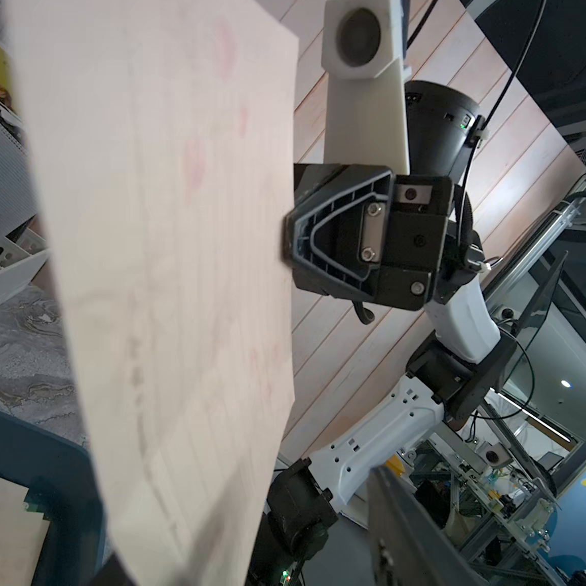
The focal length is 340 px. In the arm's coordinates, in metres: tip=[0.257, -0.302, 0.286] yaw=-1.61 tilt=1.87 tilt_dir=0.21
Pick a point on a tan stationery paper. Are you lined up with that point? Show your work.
Tan stationery paper: at (155, 68)
Spot straight below the gripper: (242, 530)
Gap right in the image ≈ -0.062 m
Gap up in the image ≈ -0.045 m (measured in the arm's xy plane; from this camera angle, the point appears above the landing spot)
Image right, in the arm's axes = (cos(yaw), sin(yaw)) = (cos(-1.61), sin(-1.61)) = (-0.039, -0.999)
Image up, in the arm's axes = (-sin(yaw), cos(yaw)) = (0.999, -0.039)
Move = gap right * image right + gap up * image up = -0.062 * (-0.039, -0.999) + (-0.045) * (0.999, -0.039) = (-0.043, 0.064) m
Target = tip + move = (0.257, -0.302) + (-0.043, 0.064) = (0.214, -0.238) m
Length of the move = sqrt((-0.043)^2 + 0.064^2) = 0.077 m
Lined up (within 0.02 m)? 0.077 >= 0.02, so no
